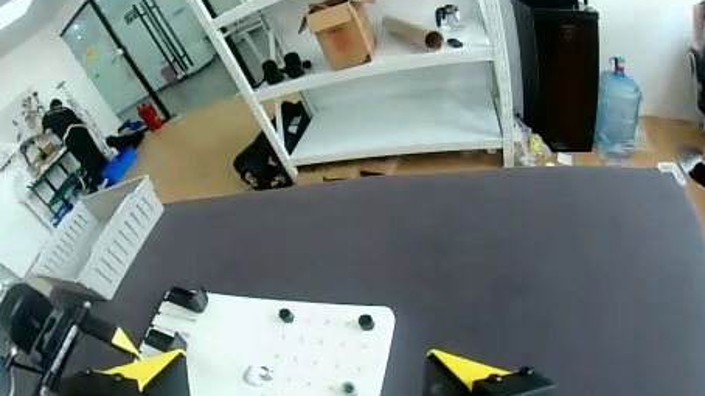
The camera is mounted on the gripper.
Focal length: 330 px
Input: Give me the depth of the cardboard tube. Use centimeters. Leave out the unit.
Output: 104.8
